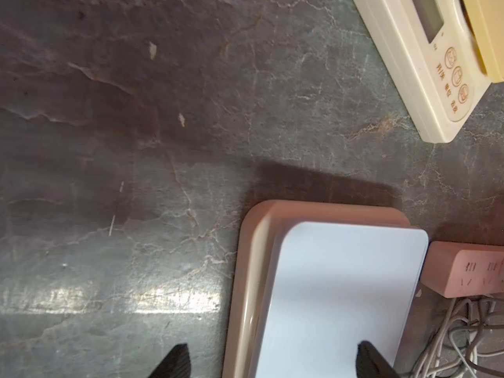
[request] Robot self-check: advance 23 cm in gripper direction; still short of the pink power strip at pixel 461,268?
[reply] no
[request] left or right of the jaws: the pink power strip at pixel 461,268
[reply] right
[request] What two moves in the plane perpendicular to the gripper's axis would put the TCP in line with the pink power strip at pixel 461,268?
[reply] 17.0 cm right, 6.5 cm down
